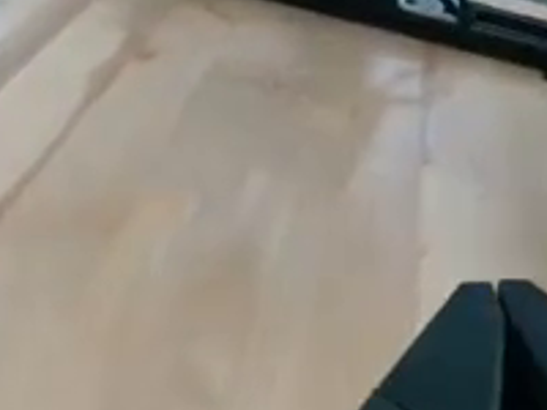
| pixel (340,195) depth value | 48 cm |
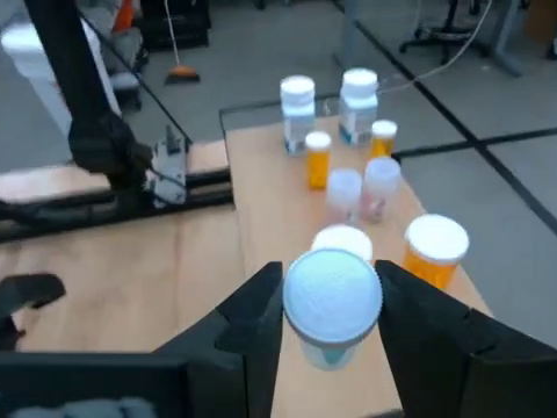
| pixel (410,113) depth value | 234 cm |
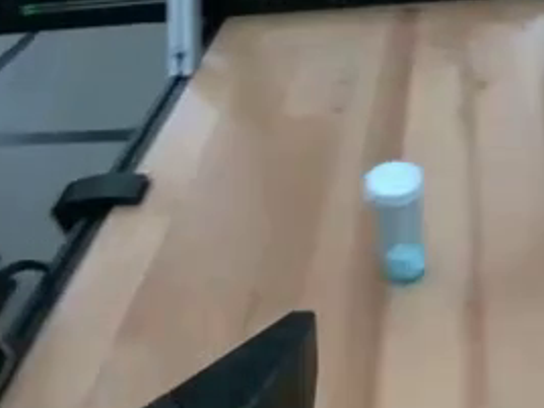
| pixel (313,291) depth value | 35 cm |
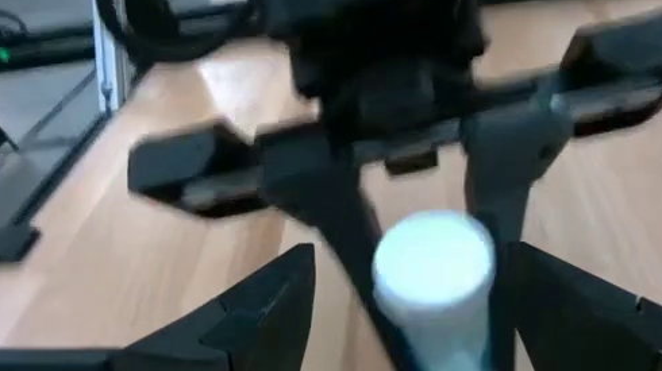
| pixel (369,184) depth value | 27 cm |
